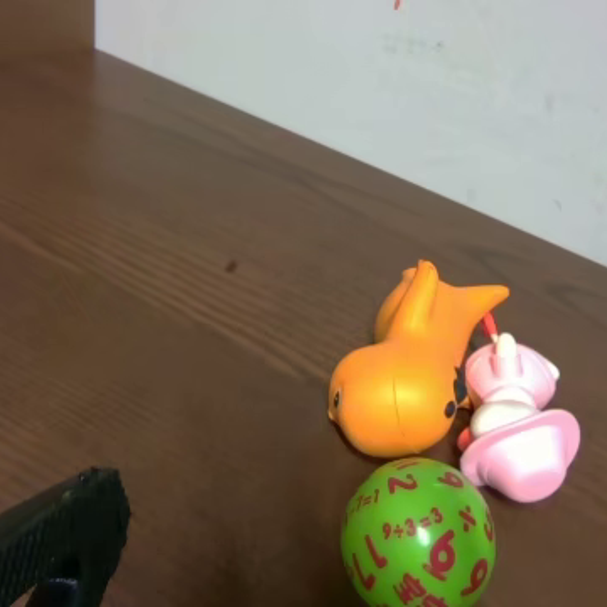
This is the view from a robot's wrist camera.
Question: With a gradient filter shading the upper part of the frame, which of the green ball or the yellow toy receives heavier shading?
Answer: The yellow toy

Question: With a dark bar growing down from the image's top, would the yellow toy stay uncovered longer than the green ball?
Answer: No

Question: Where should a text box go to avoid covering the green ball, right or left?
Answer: Left

